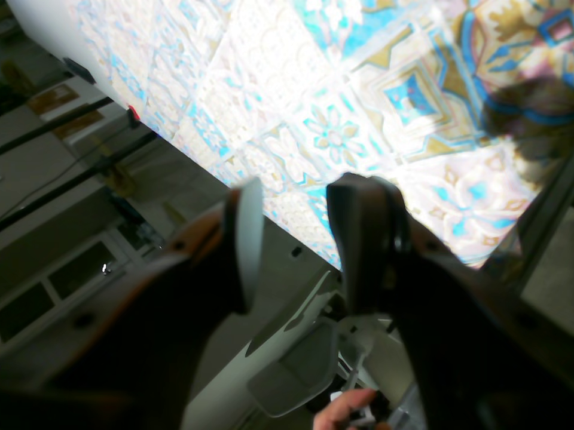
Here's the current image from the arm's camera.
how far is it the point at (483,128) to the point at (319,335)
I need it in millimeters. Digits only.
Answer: 2209
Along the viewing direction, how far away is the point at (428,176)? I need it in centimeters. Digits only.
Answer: 24.0
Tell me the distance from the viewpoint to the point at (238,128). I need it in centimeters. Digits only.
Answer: 43.9
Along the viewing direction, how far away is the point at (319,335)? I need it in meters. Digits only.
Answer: 2.204
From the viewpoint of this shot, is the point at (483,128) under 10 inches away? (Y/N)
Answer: Y
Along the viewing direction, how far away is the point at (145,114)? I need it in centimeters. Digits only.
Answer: 72.2
